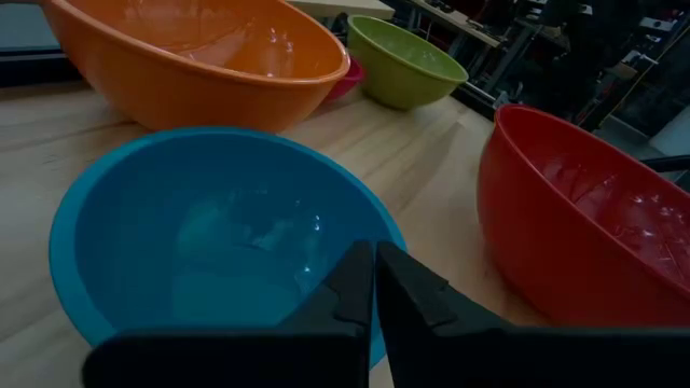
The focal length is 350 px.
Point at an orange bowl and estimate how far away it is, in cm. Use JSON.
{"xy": [180, 39], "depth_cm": 32.3}
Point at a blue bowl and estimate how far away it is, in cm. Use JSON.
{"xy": [211, 219], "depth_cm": 21.0}
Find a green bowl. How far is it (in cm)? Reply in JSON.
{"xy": [415, 74], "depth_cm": 44.1}
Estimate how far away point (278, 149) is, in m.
0.214
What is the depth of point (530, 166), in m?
0.247
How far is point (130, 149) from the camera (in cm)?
16.0
